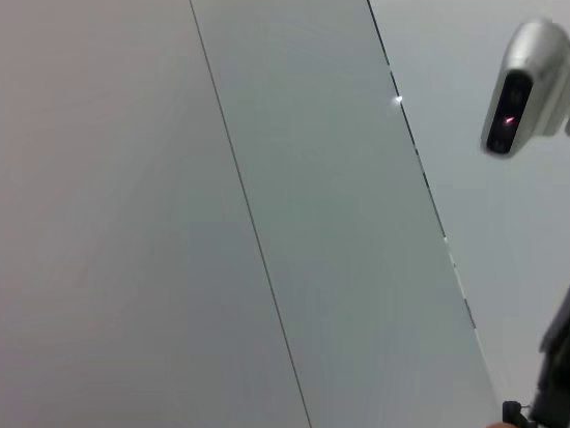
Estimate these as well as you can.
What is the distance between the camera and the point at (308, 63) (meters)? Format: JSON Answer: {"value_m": 0.808}
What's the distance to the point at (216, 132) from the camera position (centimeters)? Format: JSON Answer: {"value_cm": 65.0}
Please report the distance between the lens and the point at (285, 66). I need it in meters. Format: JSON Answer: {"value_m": 0.772}
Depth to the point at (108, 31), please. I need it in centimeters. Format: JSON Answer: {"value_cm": 58.8}
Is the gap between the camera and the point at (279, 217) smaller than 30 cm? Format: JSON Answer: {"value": false}
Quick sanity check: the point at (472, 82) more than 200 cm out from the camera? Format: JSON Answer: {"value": false}
